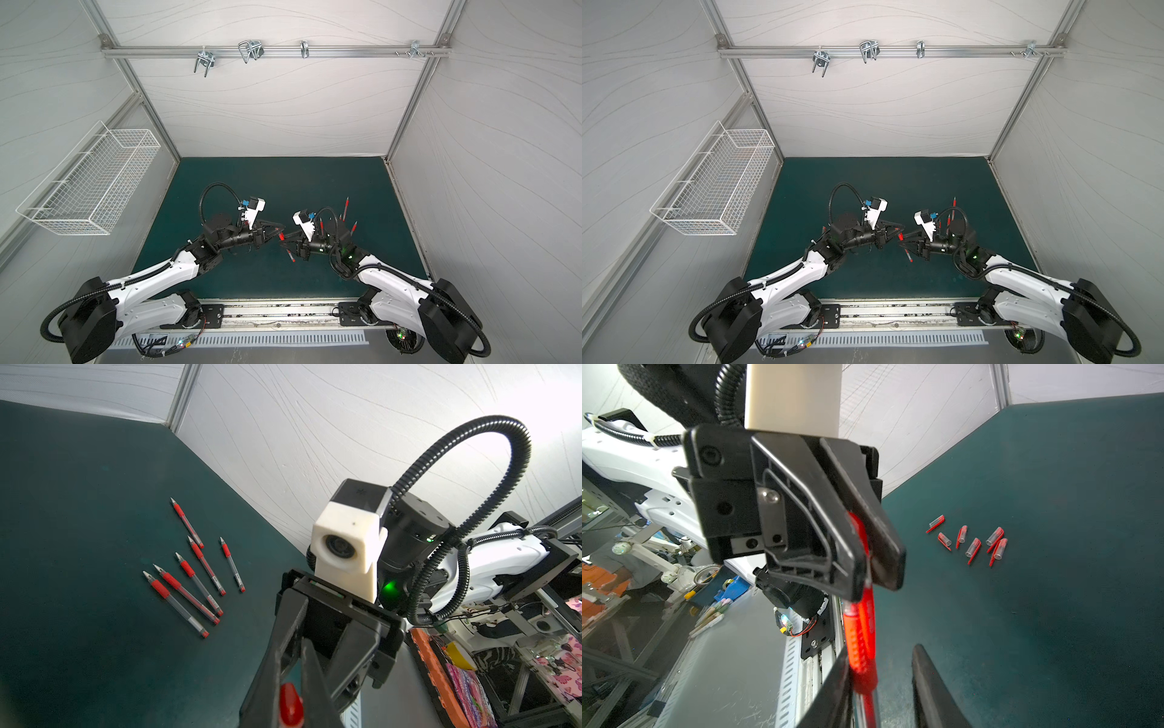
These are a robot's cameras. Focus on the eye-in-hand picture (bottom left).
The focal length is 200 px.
Query: how much distance between gripper fingers and the pen cap seen at (291, 706)
Tell me briefly.
Result: Measured from the fingertips, the pen cap seen at (291, 706) is 1.9cm away.
